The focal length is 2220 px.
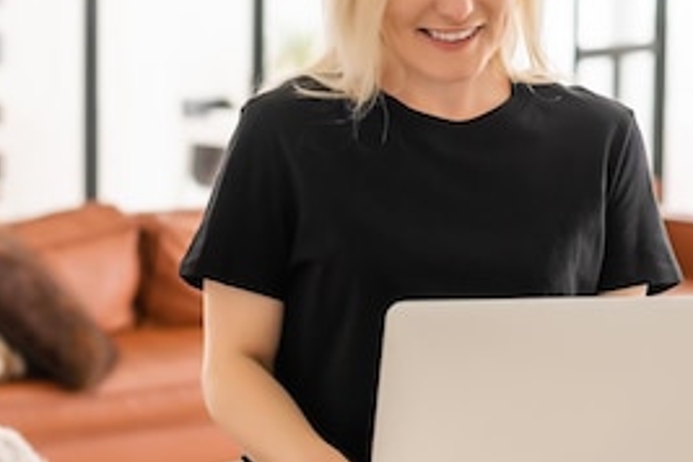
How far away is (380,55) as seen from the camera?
2354 millimetres

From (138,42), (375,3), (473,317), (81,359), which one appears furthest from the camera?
(138,42)

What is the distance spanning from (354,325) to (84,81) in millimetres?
5062

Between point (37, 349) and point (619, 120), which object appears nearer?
point (619, 120)

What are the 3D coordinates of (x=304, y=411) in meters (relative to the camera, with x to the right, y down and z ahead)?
(-0.04, 0.19, 2.39)

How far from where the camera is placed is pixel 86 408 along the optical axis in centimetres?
508

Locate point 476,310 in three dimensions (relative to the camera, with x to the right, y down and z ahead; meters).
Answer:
(0.11, 0.07, 1.95)

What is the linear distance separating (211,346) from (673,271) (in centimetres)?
54

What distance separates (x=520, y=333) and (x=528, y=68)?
59 cm

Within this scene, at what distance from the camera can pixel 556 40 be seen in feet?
28.6

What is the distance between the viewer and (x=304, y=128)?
2357 mm

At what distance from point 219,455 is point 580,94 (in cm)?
298

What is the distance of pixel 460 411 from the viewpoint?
1.97 meters

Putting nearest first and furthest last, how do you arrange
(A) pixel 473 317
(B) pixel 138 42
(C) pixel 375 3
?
(A) pixel 473 317
(C) pixel 375 3
(B) pixel 138 42

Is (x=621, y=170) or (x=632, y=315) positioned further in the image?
(x=621, y=170)

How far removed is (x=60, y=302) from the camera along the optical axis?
520 centimetres

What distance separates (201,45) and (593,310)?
5703 mm

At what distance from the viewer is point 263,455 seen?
7.56ft

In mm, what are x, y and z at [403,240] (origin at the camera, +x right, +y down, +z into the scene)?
(60, 10, 2334)

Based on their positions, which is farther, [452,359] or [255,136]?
[255,136]

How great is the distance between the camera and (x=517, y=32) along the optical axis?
243 centimetres

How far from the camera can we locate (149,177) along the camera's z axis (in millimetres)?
7517

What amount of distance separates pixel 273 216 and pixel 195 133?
5.28 metres
